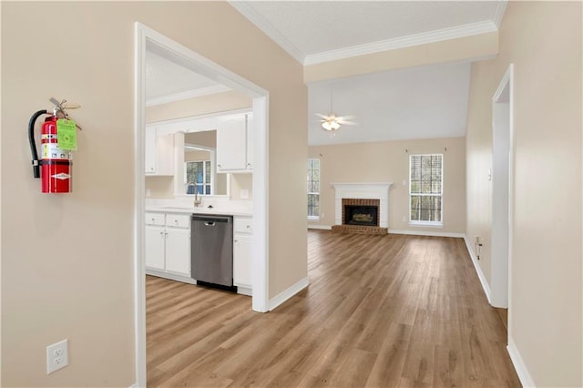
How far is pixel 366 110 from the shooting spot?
21.0 ft

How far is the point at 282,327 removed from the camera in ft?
8.91

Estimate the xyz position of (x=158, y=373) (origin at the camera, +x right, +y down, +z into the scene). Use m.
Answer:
(-0.86, 1.16, 2.03)

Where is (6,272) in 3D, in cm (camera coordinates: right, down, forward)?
(-114, 32, 127)

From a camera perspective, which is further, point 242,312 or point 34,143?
point 242,312

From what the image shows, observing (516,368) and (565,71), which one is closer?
(565,71)

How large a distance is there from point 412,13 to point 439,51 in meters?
0.57

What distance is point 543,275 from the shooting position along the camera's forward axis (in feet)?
5.43

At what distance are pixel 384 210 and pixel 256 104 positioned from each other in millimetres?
6444

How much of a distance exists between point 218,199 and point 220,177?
31 centimetres

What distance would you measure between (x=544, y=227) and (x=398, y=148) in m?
7.25

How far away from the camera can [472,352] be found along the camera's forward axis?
2295 mm

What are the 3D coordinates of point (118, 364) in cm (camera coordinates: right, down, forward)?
(-93, 92, 170)

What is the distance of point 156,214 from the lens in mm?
4105

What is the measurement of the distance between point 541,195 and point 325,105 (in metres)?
4.73

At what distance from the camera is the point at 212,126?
4160mm

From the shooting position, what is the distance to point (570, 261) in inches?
52.7

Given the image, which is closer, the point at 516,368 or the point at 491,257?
the point at 516,368

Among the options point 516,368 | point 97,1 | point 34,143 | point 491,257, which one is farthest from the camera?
point 491,257

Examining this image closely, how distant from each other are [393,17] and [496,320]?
2.84m

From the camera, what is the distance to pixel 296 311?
3076 mm

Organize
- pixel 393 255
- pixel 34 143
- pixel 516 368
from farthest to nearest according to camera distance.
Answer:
1. pixel 393 255
2. pixel 516 368
3. pixel 34 143

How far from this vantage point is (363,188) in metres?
8.92
